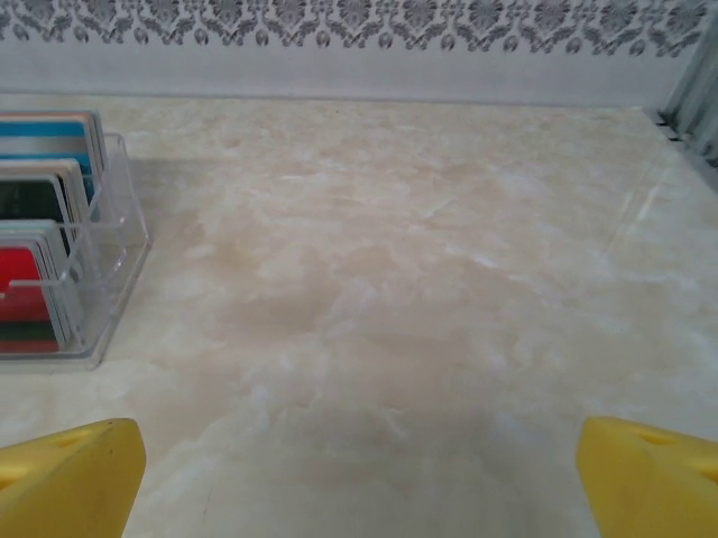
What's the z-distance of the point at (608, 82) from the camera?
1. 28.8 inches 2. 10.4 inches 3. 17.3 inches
3.
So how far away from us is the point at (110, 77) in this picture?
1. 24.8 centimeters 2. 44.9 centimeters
2.
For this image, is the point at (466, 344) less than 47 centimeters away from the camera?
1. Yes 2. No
1.
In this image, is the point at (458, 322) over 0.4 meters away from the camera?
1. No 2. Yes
1.
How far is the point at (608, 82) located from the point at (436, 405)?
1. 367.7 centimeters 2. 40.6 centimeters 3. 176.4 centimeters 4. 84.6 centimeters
2.
